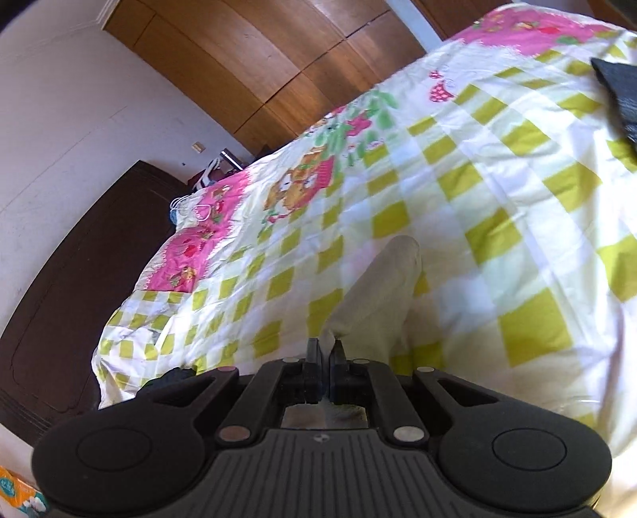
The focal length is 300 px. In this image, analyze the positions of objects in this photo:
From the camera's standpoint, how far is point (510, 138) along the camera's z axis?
0.29 metres

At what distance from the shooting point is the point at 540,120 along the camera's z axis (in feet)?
0.87

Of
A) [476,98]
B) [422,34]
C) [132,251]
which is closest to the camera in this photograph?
[476,98]

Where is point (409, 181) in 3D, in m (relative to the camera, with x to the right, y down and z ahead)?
(0.132, -0.142, 0.413)

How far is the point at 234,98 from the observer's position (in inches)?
78.48

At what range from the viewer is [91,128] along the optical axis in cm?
122.4

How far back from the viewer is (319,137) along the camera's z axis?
949 millimetres

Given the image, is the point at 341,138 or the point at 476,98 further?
the point at 341,138

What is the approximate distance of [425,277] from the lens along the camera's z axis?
11.67 inches

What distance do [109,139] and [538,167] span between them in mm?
1986

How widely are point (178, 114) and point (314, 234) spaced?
209.1 centimetres

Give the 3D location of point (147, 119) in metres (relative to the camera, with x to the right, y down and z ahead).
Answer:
(-1.208, -1.097, 1.598)

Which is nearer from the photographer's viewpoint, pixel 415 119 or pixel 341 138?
pixel 415 119

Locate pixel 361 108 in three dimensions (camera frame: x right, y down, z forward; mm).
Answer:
(132, -548, 849)

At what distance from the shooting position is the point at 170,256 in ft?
3.36

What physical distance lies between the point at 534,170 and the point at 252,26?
88.35 inches

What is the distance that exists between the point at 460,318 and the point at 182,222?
138.0 centimetres

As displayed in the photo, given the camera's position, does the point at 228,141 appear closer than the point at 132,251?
No

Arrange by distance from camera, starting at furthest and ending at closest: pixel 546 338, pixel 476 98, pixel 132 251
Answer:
1. pixel 132 251
2. pixel 476 98
3. pixel 546 338

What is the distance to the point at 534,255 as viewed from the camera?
0.21 m

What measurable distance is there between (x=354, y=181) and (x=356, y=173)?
2.8cm

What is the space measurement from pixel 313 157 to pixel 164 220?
92.9 cm

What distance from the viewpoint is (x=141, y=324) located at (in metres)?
0.81
